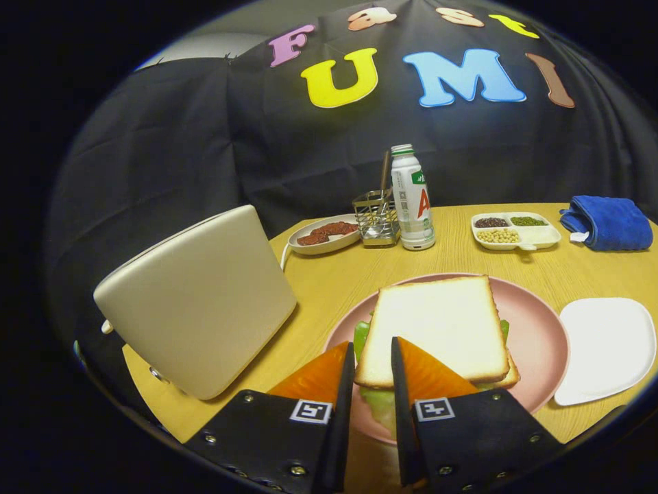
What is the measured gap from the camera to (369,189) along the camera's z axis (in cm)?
76.9

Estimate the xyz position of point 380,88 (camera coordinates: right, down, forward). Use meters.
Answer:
(0.133, -0.635, 0.579)

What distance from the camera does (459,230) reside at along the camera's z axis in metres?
0.39

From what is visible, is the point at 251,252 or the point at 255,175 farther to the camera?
the point at 255,175

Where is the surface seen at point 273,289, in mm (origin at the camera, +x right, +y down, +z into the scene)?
(-70, 58, 269)

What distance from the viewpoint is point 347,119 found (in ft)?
2.26

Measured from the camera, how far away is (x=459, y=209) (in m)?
0.50

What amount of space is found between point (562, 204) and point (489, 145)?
0.30 metres

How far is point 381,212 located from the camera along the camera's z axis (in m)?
0.42

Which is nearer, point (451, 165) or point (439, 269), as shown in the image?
point (439, 269)

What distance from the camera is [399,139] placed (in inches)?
24.96

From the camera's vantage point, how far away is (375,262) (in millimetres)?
383

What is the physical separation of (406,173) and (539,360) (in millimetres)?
337

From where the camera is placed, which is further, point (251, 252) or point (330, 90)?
point (330, 90)

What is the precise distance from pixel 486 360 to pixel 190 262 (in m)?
0.24

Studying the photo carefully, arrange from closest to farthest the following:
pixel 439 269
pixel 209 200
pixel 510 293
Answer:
1. pixel 510 293
2. pixel 439 269
3. pixel 209 200

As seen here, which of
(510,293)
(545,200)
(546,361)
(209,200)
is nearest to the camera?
(546,361)

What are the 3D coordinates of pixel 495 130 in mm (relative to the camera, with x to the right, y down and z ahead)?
(475, -426, 452)

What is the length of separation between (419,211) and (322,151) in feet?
1.96

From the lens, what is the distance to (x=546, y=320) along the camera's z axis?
11.0cm

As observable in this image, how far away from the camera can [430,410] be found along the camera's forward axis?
53mm

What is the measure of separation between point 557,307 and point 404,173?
30.8 centimetres

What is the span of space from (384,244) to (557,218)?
0.40 metres
